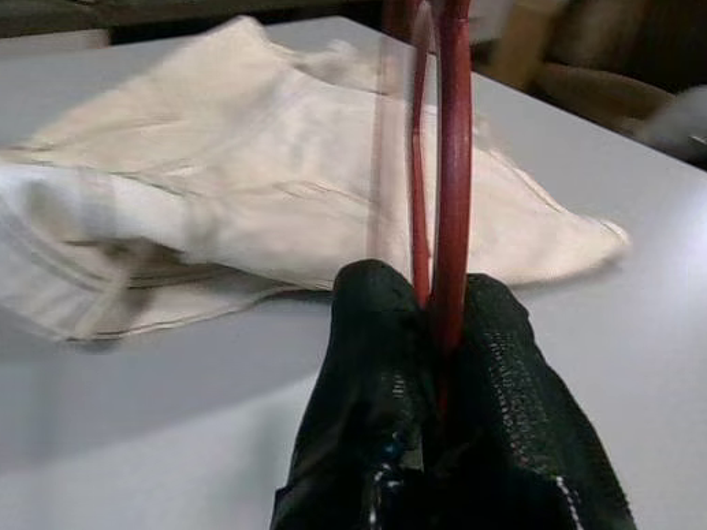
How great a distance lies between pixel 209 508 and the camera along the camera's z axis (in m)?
0.250

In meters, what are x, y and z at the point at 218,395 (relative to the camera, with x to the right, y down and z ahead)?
(-0.070, 0.067, 0.294)

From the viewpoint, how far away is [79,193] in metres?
0.241

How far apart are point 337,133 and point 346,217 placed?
0.138 metres

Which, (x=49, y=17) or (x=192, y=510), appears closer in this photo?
(x=192, y=510)

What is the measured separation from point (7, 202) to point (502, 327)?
232 millimetres

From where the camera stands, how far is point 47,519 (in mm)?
237

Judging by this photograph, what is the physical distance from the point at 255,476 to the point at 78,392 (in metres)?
0.098

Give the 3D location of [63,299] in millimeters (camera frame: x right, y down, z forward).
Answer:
(-136, 16, 269)

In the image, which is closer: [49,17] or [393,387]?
[393,387]

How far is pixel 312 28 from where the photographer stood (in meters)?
0.809

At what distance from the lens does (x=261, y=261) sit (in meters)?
0.298

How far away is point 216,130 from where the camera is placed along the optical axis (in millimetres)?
509

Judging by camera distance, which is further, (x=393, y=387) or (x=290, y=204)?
(x=290, y=204)

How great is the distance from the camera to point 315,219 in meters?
0.324

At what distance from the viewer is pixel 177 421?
0.280 meters

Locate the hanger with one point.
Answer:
(451, 124)

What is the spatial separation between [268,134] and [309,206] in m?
0.158
